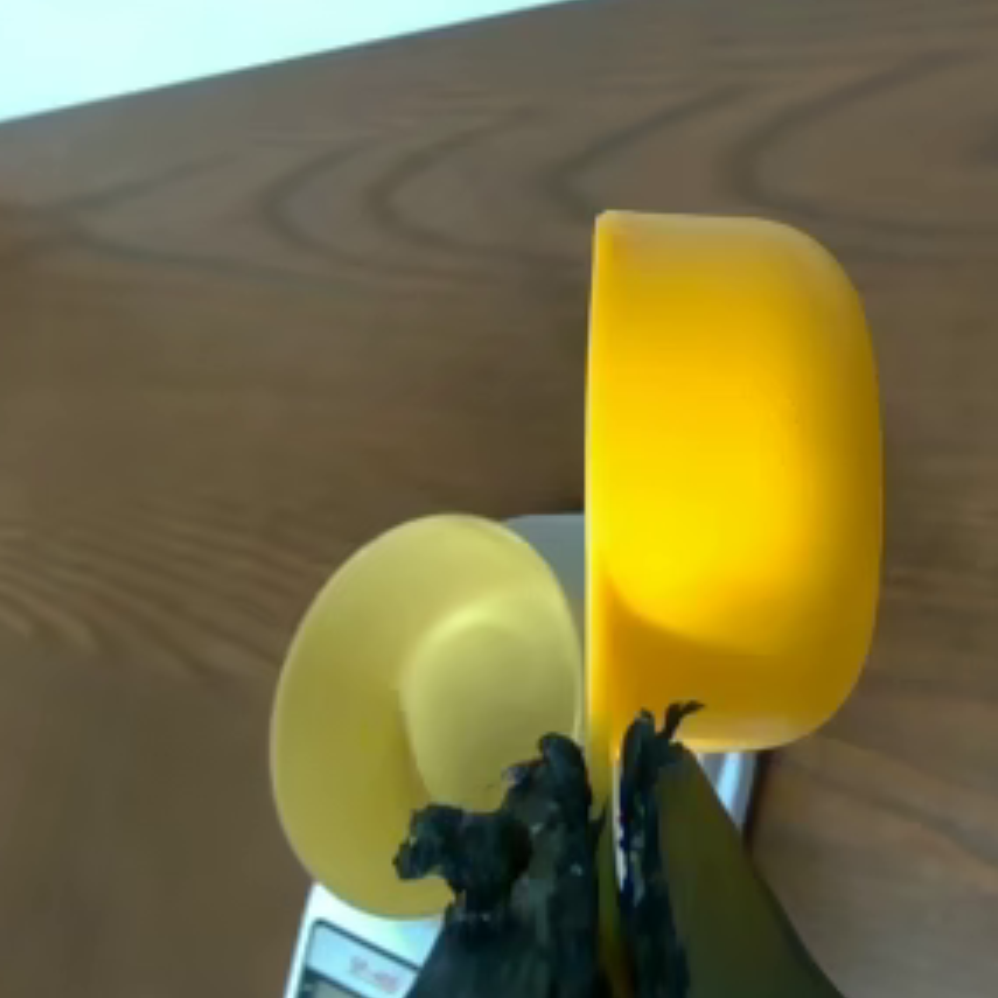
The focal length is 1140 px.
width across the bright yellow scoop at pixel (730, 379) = 30 mm
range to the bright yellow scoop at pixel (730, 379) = 111 mm
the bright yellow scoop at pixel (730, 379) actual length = 56 mm
